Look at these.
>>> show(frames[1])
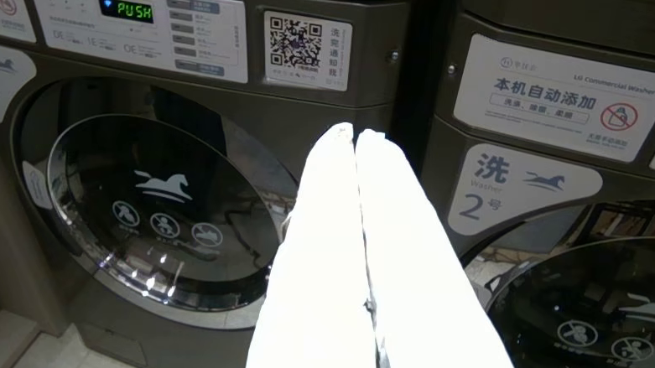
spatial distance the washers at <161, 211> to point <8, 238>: 17 inches
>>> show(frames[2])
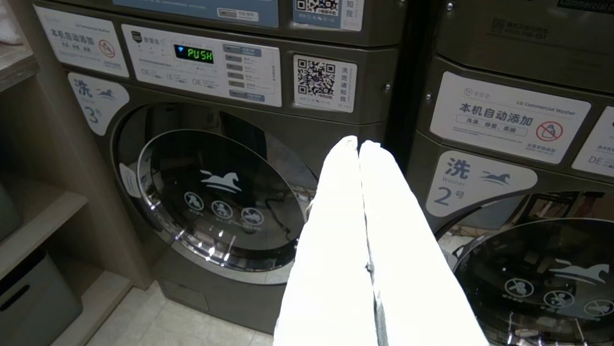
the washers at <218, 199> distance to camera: 36 inches
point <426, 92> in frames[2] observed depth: 24 inches
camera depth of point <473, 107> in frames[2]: 22 inches
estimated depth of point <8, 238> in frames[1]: 43 inches
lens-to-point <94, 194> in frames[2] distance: 42 inches
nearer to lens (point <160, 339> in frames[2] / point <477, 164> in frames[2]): point <477, 164> in frames[2]
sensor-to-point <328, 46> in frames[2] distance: 23 inches
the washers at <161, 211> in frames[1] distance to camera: 35 inches
